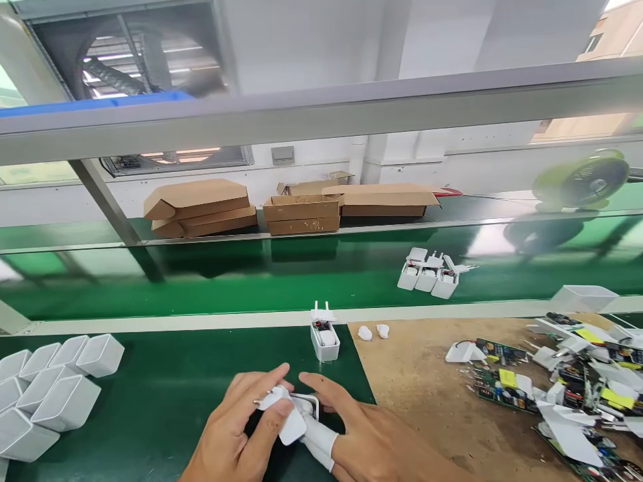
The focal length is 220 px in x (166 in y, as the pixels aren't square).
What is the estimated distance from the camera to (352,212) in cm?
93.2

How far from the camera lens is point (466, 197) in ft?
4.004

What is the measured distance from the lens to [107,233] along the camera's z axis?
1.028m

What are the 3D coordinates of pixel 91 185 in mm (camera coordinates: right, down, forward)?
(-688, -224, 538)

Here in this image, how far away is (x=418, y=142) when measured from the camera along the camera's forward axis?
5.705ft

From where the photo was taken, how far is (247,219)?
2.700 ft

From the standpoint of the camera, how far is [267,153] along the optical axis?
6.251 feet

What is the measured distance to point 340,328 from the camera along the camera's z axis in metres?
0.421

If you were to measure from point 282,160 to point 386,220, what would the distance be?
147.4 centimetres

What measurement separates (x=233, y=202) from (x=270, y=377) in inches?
26.74

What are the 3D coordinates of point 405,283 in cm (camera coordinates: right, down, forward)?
(17.6, 12.2, 53.8)

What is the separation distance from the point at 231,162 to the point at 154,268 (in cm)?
163.0

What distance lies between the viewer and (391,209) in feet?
3.054

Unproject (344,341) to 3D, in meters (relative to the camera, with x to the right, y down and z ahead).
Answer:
(0.035, 0.225, 0.395)

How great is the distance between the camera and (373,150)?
6.147 ft
